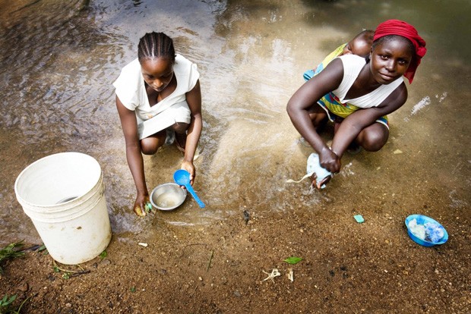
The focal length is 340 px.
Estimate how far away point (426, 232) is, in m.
2.238
